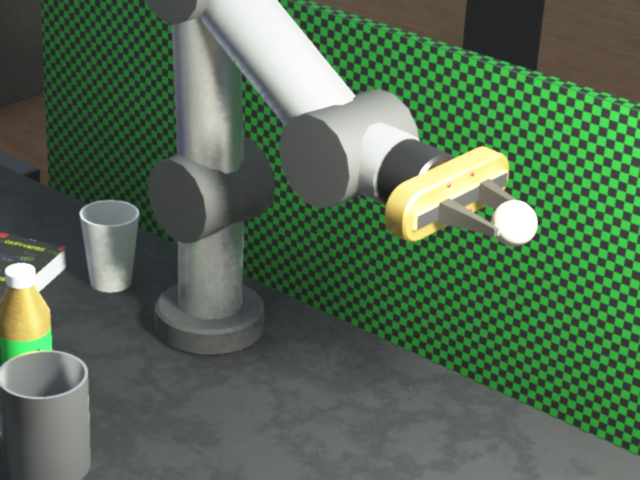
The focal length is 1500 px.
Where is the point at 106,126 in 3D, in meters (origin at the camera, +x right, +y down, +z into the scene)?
(-0.322, -0.171, 2.262)

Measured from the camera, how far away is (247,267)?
7.102 feet

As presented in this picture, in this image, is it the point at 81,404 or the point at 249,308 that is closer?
the point at 81,404

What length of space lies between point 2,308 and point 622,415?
0.757 meters

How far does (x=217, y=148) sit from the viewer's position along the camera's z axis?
64.79 inches

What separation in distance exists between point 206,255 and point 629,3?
11.642 feet

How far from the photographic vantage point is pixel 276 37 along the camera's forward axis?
1.533 meters

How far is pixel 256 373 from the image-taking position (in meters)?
1.708

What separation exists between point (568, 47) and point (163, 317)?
3.041 m

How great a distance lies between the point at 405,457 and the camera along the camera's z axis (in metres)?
1.577

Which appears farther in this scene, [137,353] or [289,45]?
[137,353]

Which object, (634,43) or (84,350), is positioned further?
(634,43)

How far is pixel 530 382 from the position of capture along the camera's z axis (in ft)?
6.214

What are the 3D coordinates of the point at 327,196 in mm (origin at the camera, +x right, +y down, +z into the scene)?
(8, -44, 1504)

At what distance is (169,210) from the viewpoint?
168.3 centimetres

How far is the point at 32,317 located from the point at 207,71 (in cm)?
31.9

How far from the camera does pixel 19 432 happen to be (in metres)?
1.469
